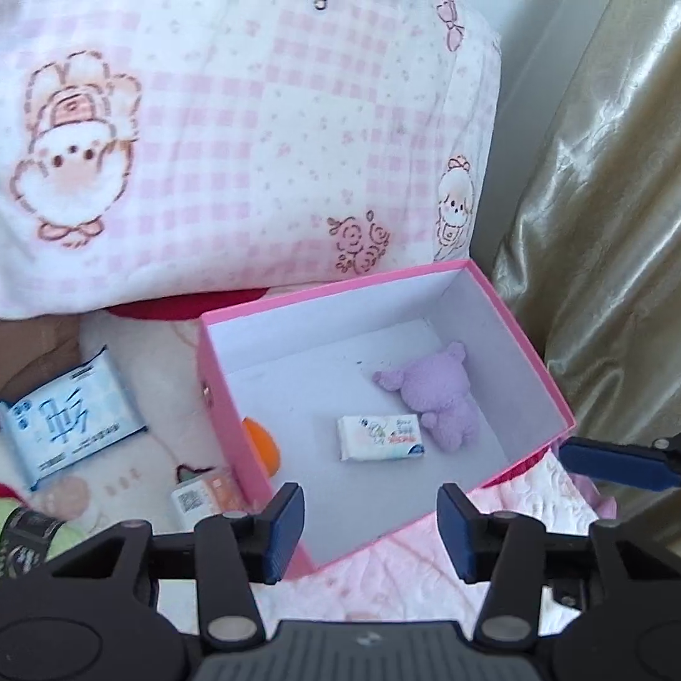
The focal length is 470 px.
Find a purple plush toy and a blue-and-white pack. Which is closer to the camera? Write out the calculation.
Purple plush toy: pixel (432, 384), depth ≈ 46.9 cm
Blue-and-white pack: pixel (75, 415), depth ≈ 34.1 cm
Compare the depths: 34.1 < 46.9
Closer: blue-and-white pack
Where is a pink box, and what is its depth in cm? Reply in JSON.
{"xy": [291, 362], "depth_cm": 46.6}
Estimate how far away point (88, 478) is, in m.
0.34
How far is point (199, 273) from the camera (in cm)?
40.3
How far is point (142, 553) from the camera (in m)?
0.08
